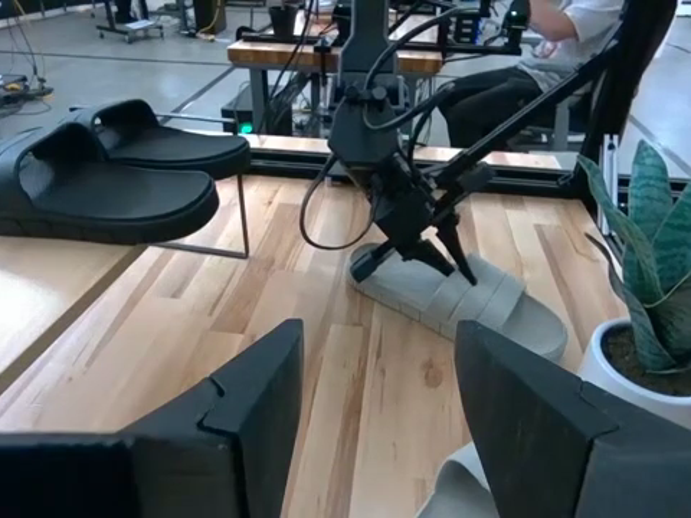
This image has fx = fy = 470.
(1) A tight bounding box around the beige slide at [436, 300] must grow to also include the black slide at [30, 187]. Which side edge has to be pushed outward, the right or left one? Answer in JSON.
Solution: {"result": "left"}
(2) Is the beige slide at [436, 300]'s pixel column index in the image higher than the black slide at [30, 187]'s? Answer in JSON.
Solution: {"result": "yes"}
